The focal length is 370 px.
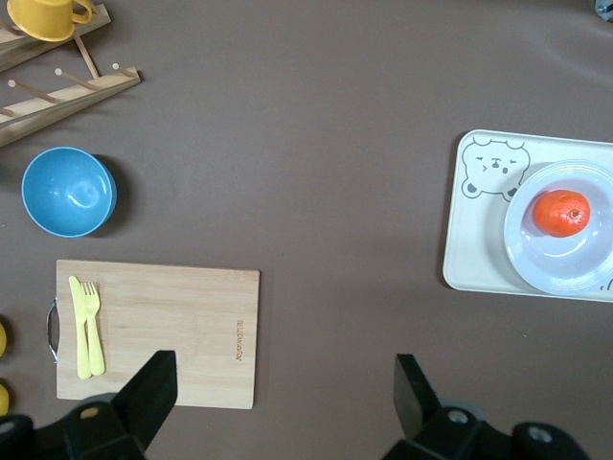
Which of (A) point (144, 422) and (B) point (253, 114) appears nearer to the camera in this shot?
(A) point (144, 422)

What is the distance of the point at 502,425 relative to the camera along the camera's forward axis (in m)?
0.65

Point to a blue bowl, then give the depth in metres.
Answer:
(68,190), 0.581 metres

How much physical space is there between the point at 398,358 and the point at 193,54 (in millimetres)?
595

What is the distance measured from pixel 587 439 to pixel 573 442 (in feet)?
2.51

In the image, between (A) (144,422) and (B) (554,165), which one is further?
(B) (554,165)

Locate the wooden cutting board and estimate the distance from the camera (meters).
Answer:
(158, 332), 0.612 meters

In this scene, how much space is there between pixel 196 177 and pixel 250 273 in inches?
7.03

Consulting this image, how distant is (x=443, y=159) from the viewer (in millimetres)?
612

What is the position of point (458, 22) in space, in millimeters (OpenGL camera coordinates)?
(240, 341, -593)

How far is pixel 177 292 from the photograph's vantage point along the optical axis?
0.61 meters

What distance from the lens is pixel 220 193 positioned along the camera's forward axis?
1.988 ft

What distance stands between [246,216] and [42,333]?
1.300ft

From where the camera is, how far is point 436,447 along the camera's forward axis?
0.289 feet

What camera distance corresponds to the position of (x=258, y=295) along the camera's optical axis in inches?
24.08

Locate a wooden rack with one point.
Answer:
(73, 92)

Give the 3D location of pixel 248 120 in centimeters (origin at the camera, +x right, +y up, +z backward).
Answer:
(-9.8, 18.3, -59.7)

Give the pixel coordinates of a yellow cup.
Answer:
(43, 13)

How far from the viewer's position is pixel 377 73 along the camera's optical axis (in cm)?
59.6

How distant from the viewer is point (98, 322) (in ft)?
2.00
